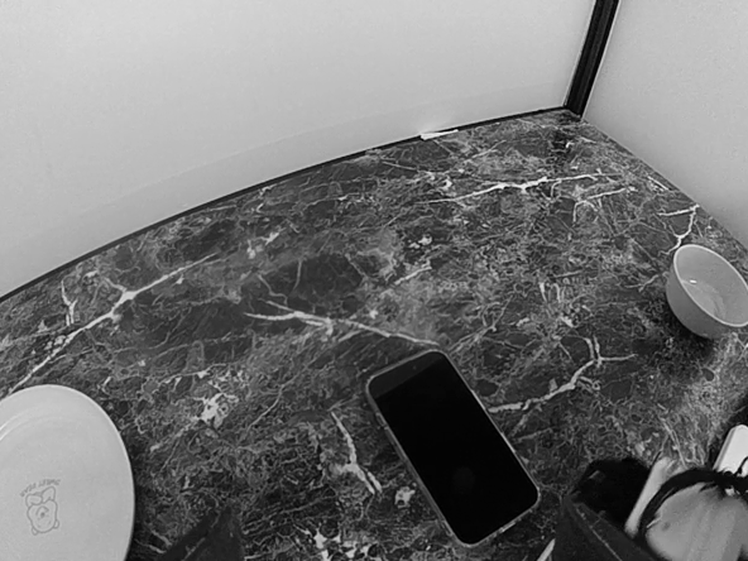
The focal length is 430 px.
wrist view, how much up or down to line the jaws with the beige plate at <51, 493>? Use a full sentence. To bring the jaws onto the beige plate at <51, 493> vertically in the wrist view, the gripper should travel 14.9 cm down.
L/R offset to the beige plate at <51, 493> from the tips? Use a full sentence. The left/right displacement of the beige plate at <51, 493> relative to the tool tip is 26.9 cm left.
